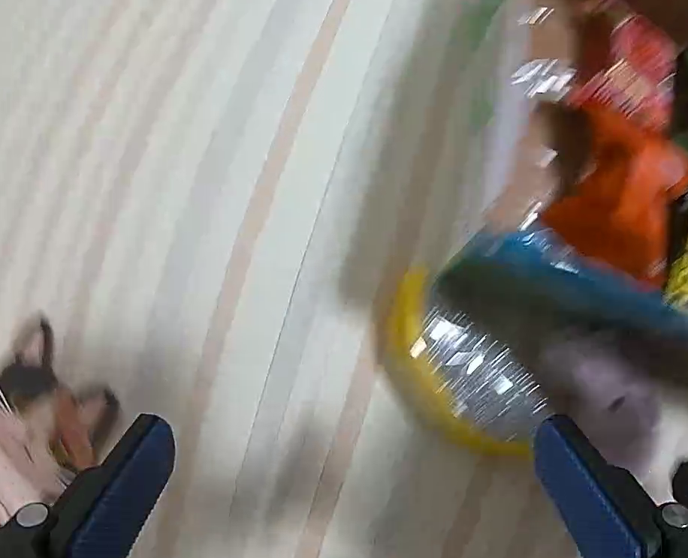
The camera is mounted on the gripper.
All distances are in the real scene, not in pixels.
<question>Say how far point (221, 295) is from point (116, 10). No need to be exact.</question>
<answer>About 23 centimetres.</answer>
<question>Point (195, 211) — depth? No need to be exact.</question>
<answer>About 24 centimetres.</answer>
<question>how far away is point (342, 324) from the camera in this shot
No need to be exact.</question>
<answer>About 23 centimetres.</answer>
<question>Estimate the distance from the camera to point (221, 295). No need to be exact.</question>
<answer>About 23 centimetres.</answer>
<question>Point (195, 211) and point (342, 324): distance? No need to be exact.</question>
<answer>About 10 centimetres.</answer>
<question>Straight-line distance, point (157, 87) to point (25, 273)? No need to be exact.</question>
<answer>About 14 centimetres.</answer>
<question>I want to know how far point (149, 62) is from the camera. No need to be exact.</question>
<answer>About 26 centimetres.</answer>
